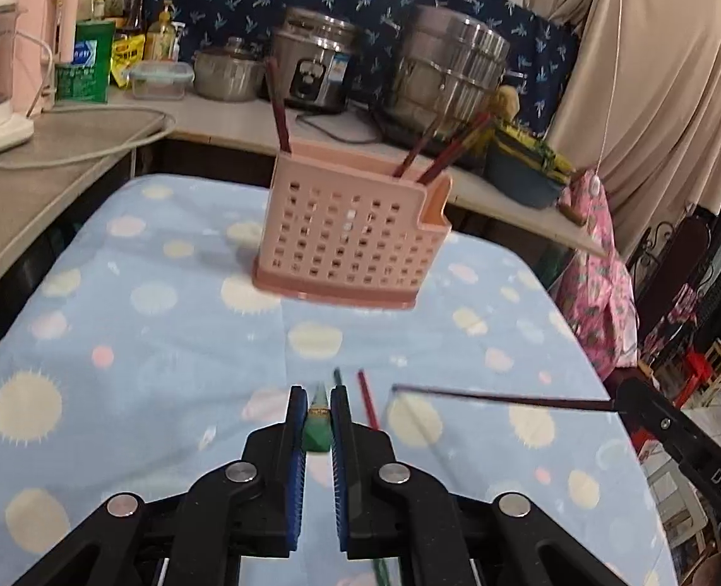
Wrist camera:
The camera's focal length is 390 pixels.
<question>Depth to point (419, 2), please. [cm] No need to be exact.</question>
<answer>roughly 95 centimetres</answer>
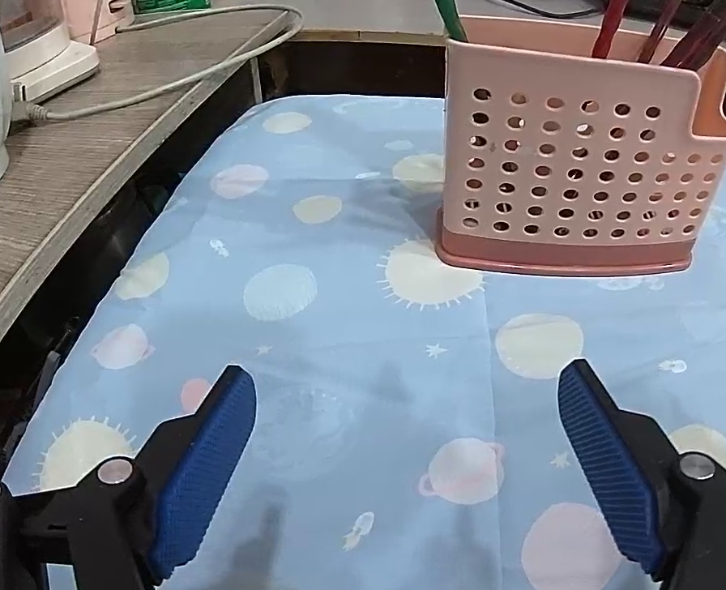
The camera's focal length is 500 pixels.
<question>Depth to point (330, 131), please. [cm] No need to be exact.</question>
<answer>roughly 45 centimetres</answer>
